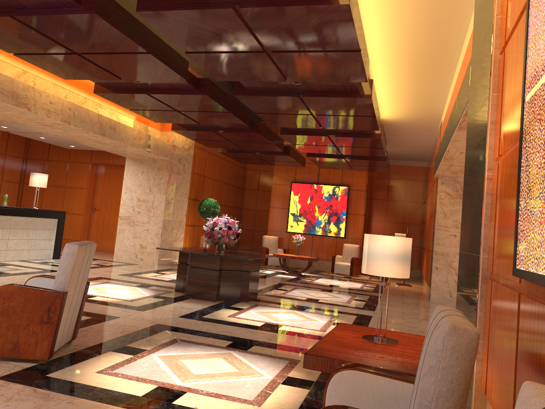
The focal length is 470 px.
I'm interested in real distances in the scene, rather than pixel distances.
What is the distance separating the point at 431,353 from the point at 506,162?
1.62 m

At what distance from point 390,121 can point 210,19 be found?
7.93m

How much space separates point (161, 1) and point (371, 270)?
3352mm

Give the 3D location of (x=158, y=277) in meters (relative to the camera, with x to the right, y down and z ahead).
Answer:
(-2.35, 1.89, 9.69)

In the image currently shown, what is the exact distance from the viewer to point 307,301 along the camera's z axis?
8415 mm

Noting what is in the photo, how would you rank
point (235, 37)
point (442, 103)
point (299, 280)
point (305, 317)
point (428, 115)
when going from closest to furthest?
point (235, 37) < point (305, 317) < point (442, 103) < point (428, 115) < point (299, 280)

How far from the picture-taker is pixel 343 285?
11.6 m

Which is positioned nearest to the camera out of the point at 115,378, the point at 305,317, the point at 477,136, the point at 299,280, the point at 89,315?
the point at 115,378

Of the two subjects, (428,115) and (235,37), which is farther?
(428,115)

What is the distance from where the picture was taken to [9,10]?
524 centimetres

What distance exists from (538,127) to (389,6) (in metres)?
4.45

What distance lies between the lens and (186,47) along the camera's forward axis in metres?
5.63

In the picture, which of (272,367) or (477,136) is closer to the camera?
(477,136)

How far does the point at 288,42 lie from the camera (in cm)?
518

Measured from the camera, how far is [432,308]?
9.18 m

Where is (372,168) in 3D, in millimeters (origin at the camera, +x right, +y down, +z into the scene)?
(2948, -520, 13932)

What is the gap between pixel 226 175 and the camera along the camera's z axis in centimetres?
1702

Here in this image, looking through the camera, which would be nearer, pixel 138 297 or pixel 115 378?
pixel 115 378

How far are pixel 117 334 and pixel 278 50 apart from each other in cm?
356

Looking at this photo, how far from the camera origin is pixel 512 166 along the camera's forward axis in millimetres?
2770

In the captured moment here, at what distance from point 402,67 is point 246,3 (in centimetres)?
440

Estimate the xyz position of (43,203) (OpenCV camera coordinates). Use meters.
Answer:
(-7.19, 0.55, 14.79)

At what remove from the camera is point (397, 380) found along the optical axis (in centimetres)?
228
